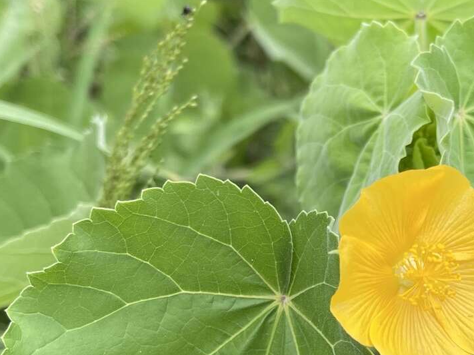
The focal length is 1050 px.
The yellow petal near x=401, y=208 length, in inches?
-> 1.0 in
From this vantage point, how far off is the yellow petal near x=401, y=208?
a) 7.8 in b) 16.9 in
-> a
Compute the depth of the yellow flower near x=424, y=269 in camera coordinates.
a) 8.1 in b) 5.1 in
-> a
Can you measure the yellow petal near x=401, y=208 to the yellow flower near x=424, y=269, in inches?
-> 0.6 in
